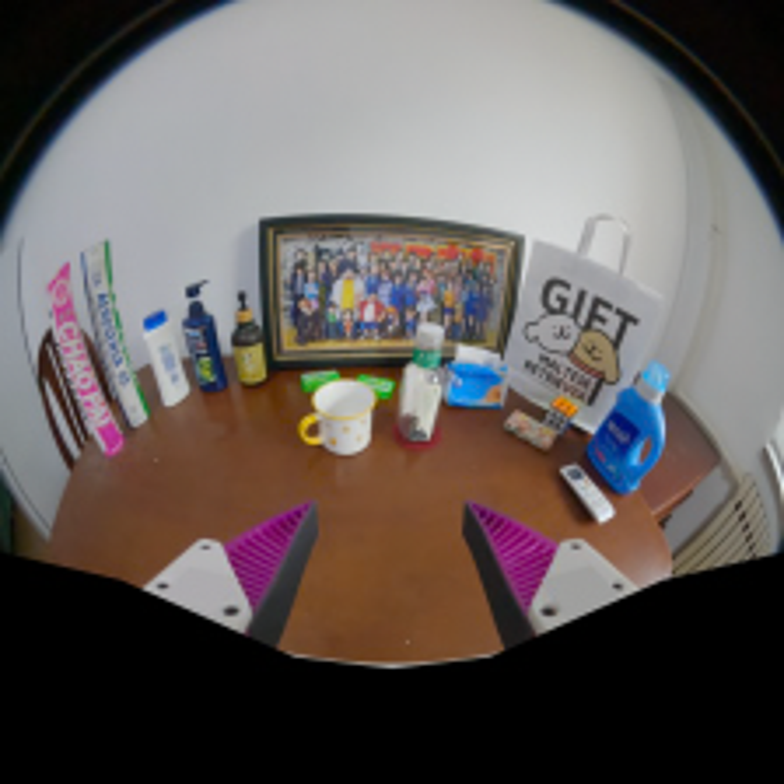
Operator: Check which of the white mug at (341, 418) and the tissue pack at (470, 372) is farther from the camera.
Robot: tissue pack
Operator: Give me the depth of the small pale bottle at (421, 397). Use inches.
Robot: 18.1
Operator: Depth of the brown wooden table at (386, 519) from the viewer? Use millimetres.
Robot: 397
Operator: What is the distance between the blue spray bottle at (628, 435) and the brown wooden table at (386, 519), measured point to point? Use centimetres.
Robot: 43.4
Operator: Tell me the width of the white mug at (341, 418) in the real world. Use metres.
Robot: 0.083
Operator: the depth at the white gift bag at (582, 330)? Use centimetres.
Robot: 50.7
